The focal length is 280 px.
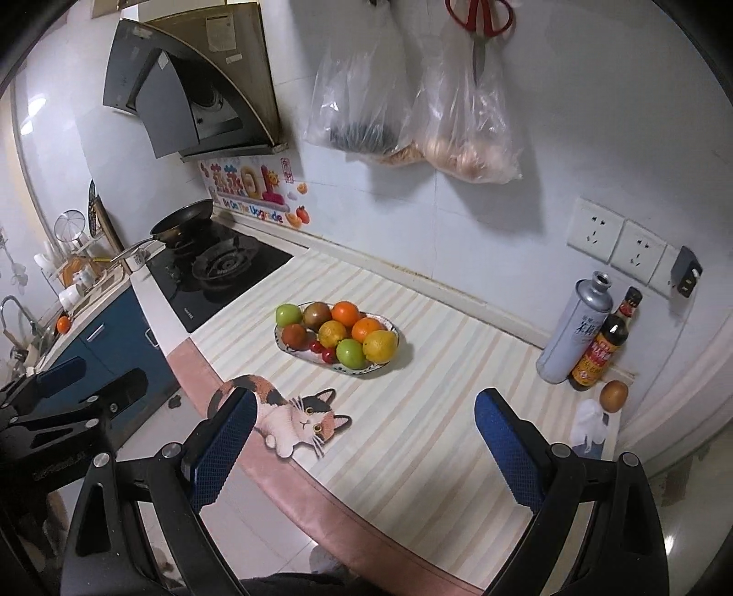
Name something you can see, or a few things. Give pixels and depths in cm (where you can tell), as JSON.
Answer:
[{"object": "cat-shaped mat", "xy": [293, 420], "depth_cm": 49.2}, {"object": "oval plate", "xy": [390, 326]}]

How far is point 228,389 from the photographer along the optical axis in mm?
546

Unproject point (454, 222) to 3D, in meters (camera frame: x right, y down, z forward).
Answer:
(0.179, -0.179, 0.528)

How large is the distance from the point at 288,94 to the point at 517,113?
544 millimetres

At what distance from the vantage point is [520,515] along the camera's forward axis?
316 mm

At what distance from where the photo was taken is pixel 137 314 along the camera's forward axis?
1.06 meters

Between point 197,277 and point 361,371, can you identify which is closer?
point 361,371

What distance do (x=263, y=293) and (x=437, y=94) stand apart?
0.66 meters

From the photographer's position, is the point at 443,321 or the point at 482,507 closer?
the point at 482,507

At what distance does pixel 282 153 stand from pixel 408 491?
86.7 centimetres

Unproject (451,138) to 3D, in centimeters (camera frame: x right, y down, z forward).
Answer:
(11.8, -23.3, 31.8)

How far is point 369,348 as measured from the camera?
1.675 feet

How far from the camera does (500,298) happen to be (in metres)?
0.56

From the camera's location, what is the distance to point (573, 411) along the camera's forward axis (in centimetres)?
42.6

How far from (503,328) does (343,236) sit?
1.607ft

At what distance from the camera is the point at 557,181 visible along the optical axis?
13.21 inches

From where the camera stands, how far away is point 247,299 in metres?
0.75

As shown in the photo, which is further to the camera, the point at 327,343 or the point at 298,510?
the point at 327,343
